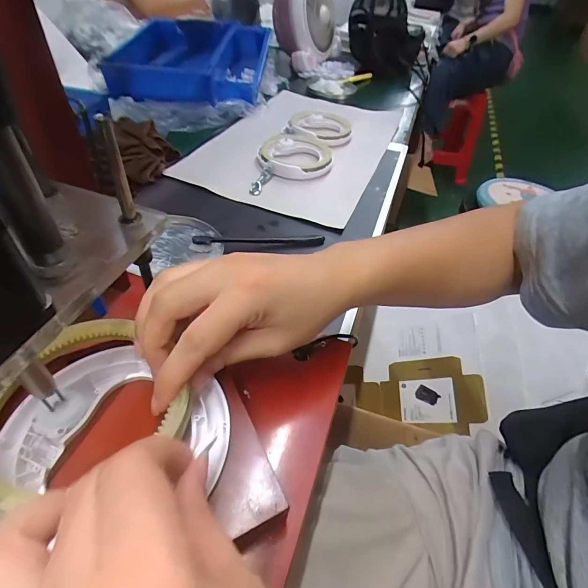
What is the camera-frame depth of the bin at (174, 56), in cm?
76.2
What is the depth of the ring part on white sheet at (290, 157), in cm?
65.2
